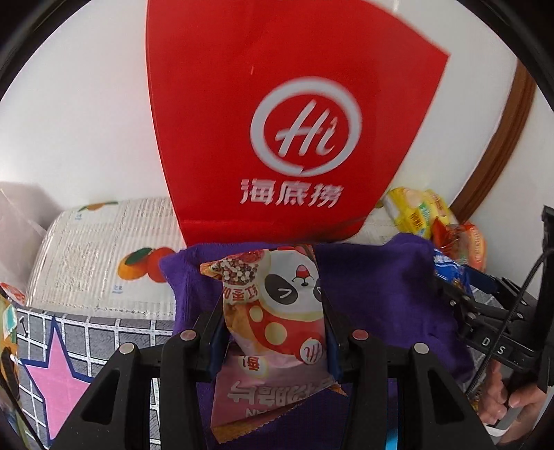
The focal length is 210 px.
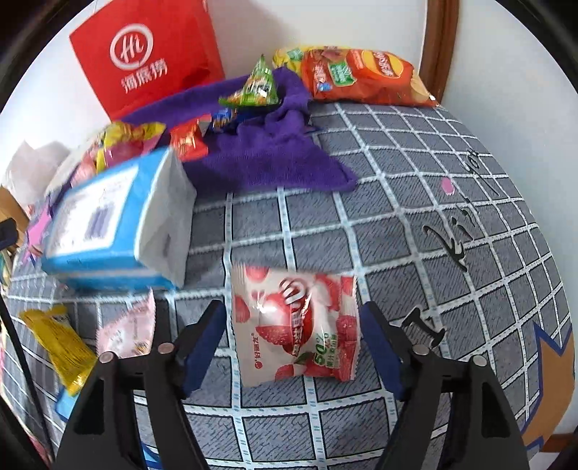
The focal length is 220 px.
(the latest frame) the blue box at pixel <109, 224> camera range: 10.2cm
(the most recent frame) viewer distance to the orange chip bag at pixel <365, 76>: 21.8cm
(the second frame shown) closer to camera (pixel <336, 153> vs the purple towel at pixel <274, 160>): the purple towel at pixel <274, 160>
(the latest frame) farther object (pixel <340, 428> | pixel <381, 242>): pixel <381, 242>
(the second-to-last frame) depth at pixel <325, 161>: 16.5cm
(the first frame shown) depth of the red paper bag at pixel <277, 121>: 13.1cm
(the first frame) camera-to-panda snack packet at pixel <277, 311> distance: 8.3cm
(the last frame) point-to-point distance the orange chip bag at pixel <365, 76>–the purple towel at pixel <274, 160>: 20.3cm
